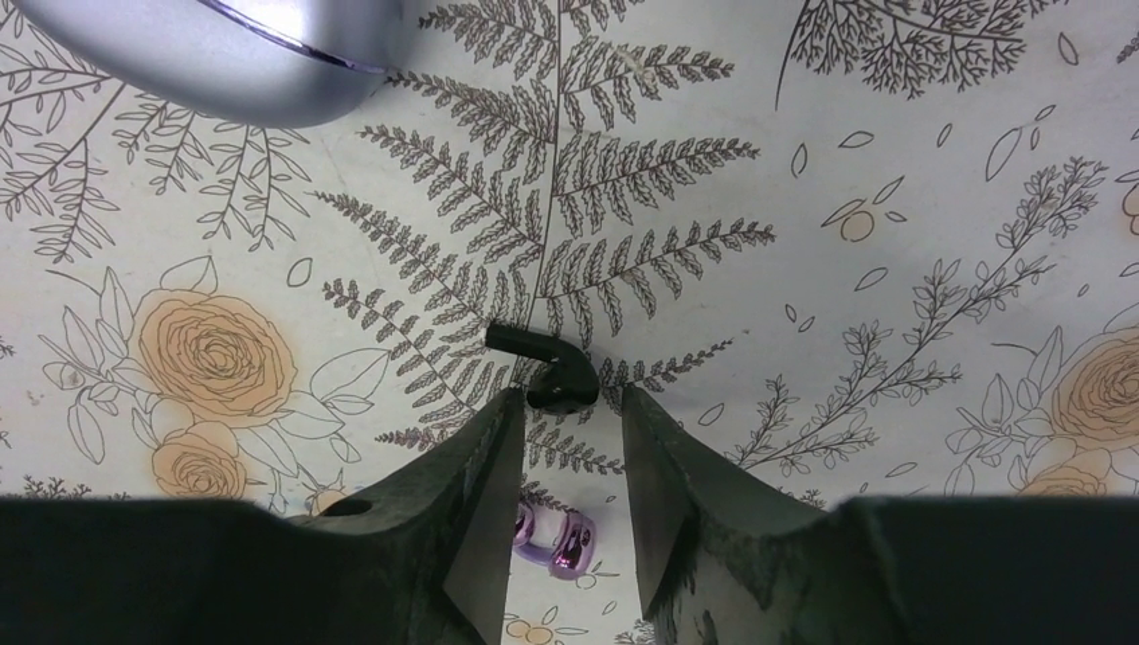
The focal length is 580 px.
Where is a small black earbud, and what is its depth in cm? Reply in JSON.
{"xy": [555, 366], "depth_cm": 14.2}
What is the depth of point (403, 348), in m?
0.146
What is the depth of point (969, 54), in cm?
11.5
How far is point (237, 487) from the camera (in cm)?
16.7
